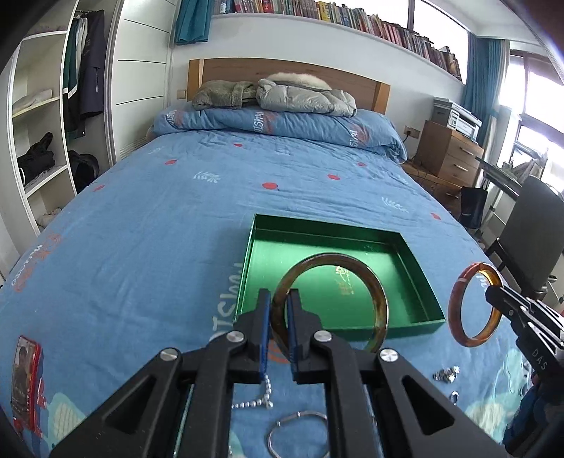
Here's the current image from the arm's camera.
Now find how far point x=304, y=111 is from point x=337, y=147. (Unit: cm) Round it. Digits only.
Answer:
27
Please identify which of point x=304, y=111 and point x=116, y=357 is nearest the camera.
Answer:
point x=116, y=357
Say the depth of point x=337, y=147. (Unit: cm) Round it. Digits only.
Answer:
107
For my depth test, please say which of point x=393, y=403 and point x=252, y=69 is the farther object.
Answer:
point x=252, y=69
Which of these is closer to the viewer: point x=284, y=124 or point x=270, y=264?
Answer:
point x=270, y=264
Can you measure point x=270, y=264 to point x=116, y=357 in cm? Round it. Digits only.
Answer:
26
How much distance lies between point x=284, y=124 and point x=393, y=403, point to point in cm? Round it. Digits only.
Answer:
121
